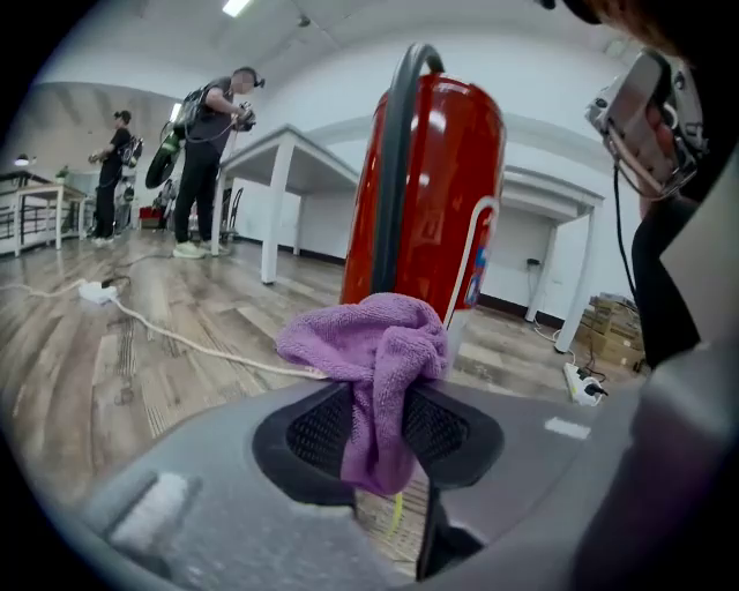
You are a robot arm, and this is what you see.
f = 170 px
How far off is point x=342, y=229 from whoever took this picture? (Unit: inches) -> That's 62.6 in.
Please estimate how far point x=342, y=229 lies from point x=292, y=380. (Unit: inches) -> About 60.1 in apart.
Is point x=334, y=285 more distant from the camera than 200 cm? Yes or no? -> No
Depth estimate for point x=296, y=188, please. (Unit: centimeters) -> Roughly 146.6 cm.
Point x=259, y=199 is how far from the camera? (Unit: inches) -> Looks like 84.5 in.
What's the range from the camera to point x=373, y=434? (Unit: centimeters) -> Looks like 9.4 cm.
